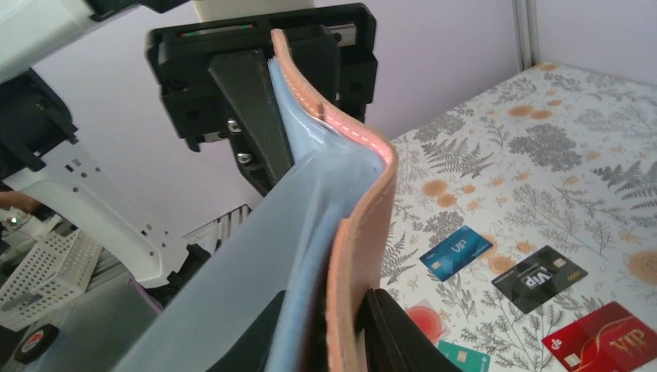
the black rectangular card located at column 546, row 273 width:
5.2 cm
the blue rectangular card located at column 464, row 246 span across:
4.6 cm
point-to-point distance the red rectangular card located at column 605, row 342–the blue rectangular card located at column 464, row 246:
17.6 cm
